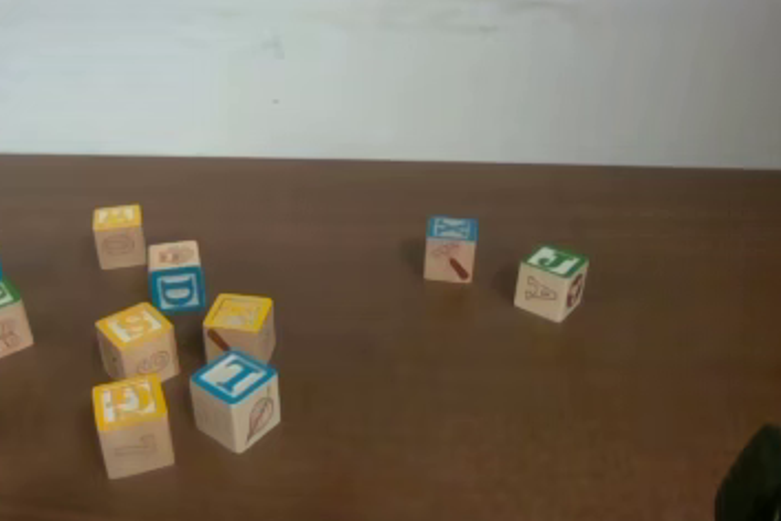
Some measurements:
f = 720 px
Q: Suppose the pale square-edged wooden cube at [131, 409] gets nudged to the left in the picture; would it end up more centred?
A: no
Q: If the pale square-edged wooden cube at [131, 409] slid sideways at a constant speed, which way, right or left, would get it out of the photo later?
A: right
